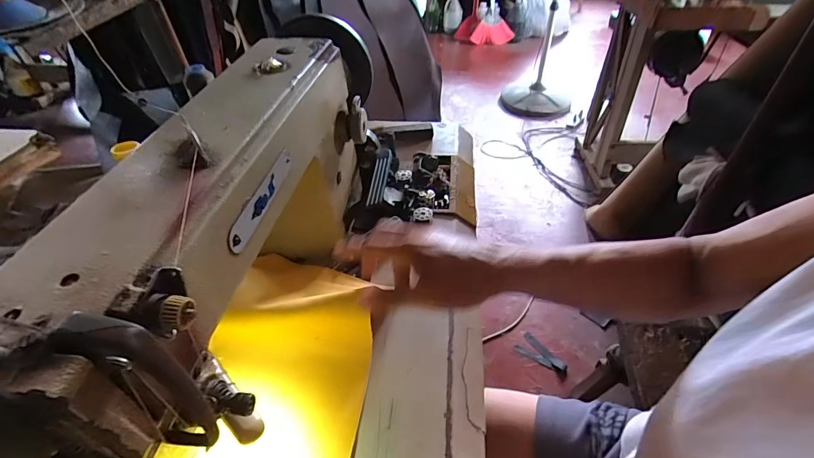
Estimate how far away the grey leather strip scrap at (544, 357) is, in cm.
118.1
